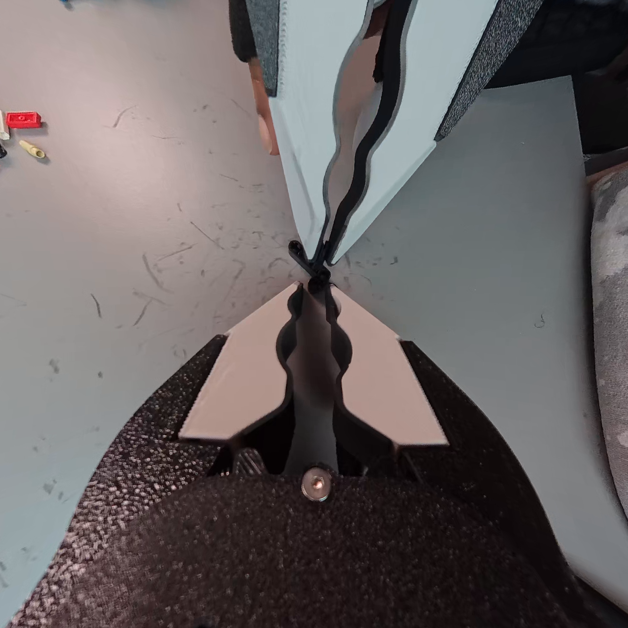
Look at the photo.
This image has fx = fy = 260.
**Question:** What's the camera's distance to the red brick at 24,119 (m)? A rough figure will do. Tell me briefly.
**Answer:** The estimated depth of the red brick at 24,119 from the camera is 0.16 m.

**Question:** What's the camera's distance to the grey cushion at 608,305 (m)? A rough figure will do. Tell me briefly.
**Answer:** The estimated depth of the grey cushion at 608,305 from the camera is 0.16 m.

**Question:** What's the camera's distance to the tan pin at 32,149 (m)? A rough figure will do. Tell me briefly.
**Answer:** The estimated depth of the tan pin at 32,149 from the camera is 0.16 m.

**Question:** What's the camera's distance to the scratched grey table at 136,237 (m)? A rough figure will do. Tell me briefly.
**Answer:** The estimated depth of the scratched grey table at 136,237 from the camera is 0.15 m.

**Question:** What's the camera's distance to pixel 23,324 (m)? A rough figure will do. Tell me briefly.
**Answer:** The estimated depth of pixel 23,324 from the camera is 0.14 m.

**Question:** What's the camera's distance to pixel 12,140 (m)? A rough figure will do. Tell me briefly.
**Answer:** The estimated depth of pixel 12,140 from the camera is 0.16 m.

